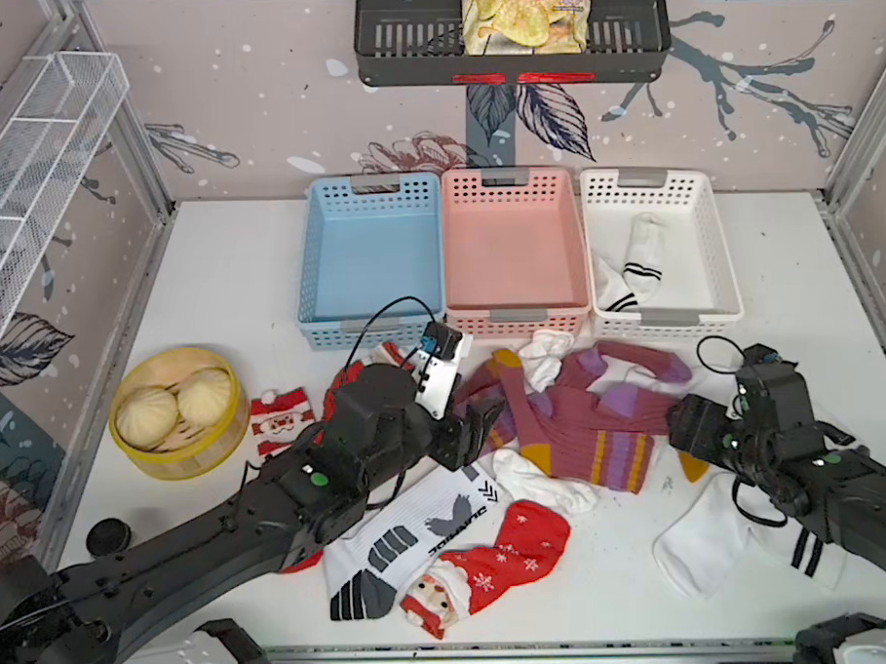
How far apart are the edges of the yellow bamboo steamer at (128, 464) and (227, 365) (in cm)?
16.9
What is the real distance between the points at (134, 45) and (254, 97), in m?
0.186
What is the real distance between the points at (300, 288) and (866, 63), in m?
0.931
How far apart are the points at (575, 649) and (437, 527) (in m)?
0.205
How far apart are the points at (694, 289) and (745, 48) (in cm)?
38.1
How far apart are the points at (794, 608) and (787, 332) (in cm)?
38.2
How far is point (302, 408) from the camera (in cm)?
96.8
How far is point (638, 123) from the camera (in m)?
1.192
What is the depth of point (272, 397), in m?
0.968
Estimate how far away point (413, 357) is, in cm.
68.8
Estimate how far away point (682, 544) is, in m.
0.852
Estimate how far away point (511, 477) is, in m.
0.892
